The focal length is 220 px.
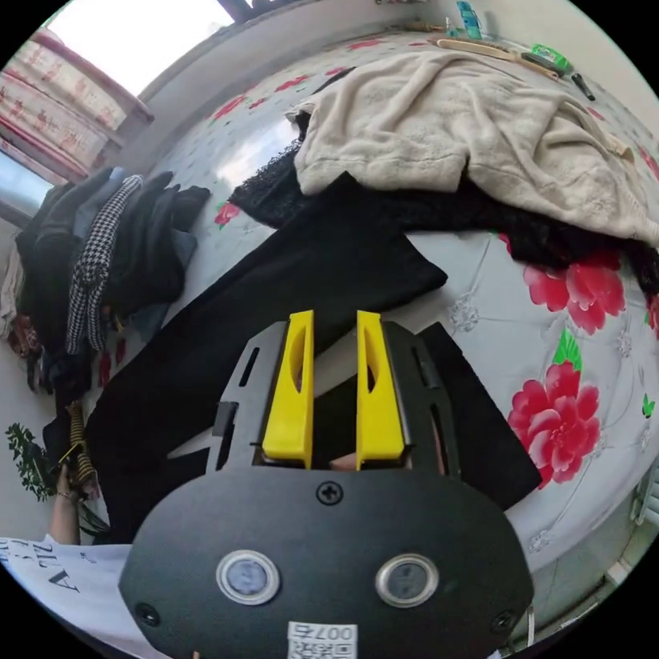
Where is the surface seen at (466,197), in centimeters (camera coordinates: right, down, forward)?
(19.8, -18.3, 25.0)

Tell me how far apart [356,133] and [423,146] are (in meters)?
0.139

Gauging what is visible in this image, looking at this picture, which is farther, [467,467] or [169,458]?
[169,458]

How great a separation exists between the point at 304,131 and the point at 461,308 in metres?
0.547

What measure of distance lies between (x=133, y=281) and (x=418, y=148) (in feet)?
1.853

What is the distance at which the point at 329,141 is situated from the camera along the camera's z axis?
1.068 feet

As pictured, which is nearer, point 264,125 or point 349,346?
point 349,346

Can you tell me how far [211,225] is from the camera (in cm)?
45.9

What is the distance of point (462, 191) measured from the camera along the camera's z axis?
0.253m

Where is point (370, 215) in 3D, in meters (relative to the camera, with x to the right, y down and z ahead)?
(0.063, -0.169, 0.305)

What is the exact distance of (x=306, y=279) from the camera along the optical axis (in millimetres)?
319

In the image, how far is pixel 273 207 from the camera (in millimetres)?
378

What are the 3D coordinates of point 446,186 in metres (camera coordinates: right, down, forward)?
(0.168, -0.197, 0.251)

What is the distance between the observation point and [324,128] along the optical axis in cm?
33.3

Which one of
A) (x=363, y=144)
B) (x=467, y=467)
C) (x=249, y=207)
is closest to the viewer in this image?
(x=467, y=467)

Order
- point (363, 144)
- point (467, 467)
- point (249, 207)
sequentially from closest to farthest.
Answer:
point (467, 467) → point (363, 144) → point (249, 207)

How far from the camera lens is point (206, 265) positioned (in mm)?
425

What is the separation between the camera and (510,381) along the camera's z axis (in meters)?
0.206

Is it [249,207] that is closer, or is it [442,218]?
[442,218]

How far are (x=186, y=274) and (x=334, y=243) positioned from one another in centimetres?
36.2

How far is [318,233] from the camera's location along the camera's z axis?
13.00 inches

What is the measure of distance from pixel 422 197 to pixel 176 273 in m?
0.496

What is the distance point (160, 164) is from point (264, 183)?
1.275m
